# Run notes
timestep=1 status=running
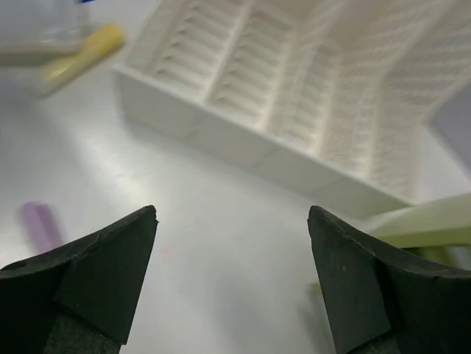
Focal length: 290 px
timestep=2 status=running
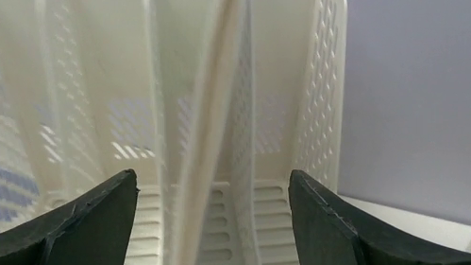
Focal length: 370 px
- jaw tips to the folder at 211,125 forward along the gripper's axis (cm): 3
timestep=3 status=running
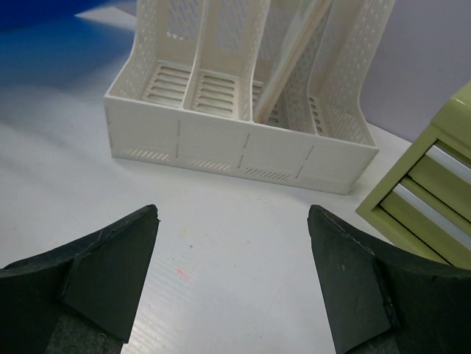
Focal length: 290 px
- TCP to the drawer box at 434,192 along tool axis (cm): 11
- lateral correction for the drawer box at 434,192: right
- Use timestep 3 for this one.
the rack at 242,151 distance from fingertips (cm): 20
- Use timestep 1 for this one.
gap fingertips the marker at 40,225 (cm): 22
